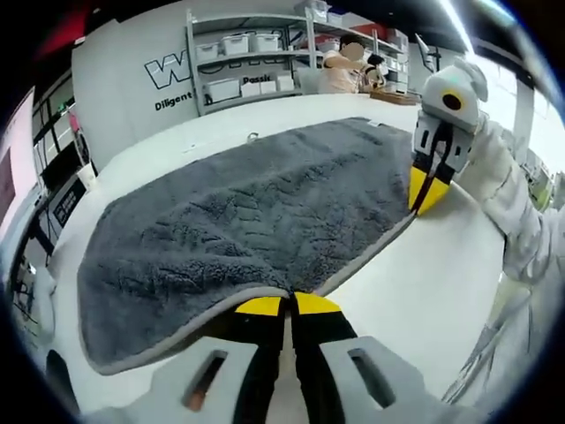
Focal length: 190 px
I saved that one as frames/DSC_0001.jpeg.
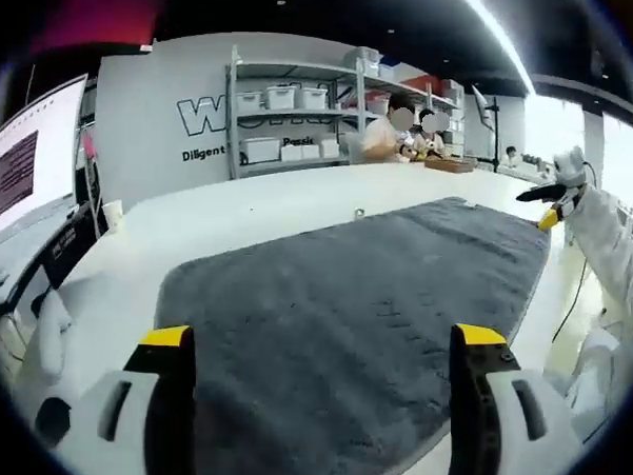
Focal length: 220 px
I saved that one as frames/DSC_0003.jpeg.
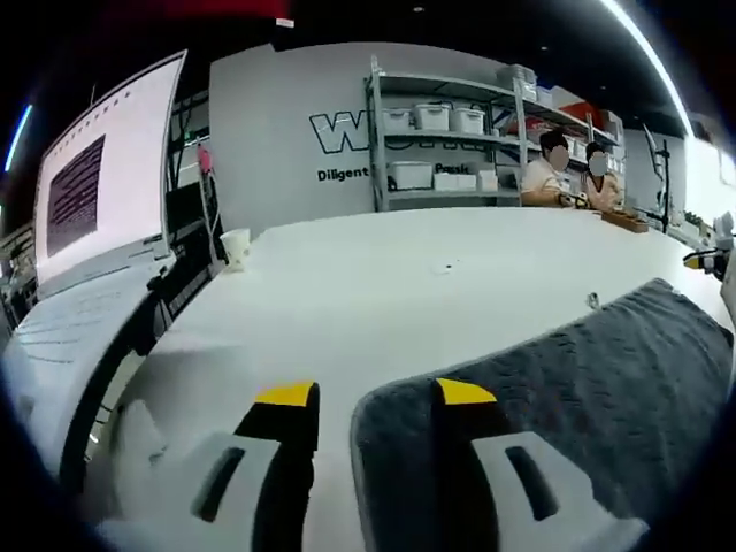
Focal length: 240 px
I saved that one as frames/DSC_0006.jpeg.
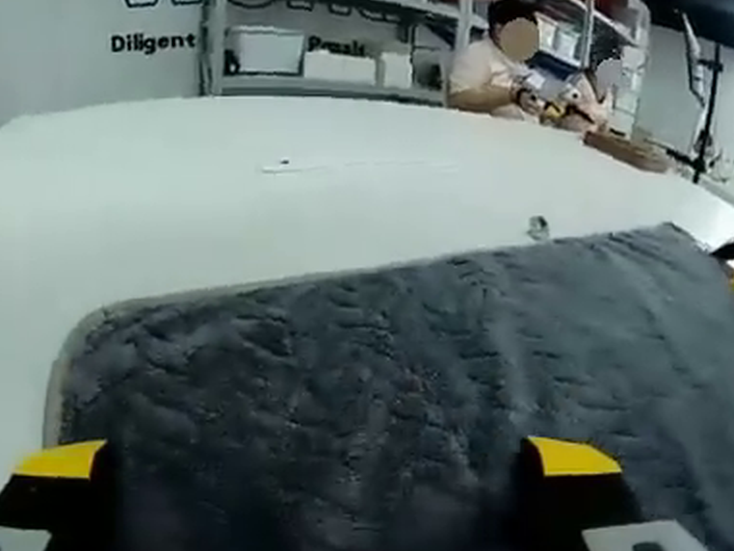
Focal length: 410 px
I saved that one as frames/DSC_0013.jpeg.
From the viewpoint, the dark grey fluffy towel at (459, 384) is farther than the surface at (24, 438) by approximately seven centimetres.
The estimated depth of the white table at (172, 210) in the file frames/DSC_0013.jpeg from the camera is twenty-eight centimetres.
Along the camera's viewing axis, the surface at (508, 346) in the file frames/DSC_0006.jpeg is twenty-two centimetres out.
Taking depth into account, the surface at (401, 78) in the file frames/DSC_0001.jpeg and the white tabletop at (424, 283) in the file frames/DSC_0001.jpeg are five hundred twenty-seven centimetres apart.
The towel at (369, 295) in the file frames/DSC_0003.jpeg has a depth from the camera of twenty-two centimetres.
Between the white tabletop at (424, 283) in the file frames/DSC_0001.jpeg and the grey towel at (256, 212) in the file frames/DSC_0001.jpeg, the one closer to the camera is the white tabletop.
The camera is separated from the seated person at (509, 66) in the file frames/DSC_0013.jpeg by one hundred fifty-four centimetres.
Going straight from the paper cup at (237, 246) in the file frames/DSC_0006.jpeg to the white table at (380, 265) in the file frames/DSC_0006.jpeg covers thirty-one centimetres.
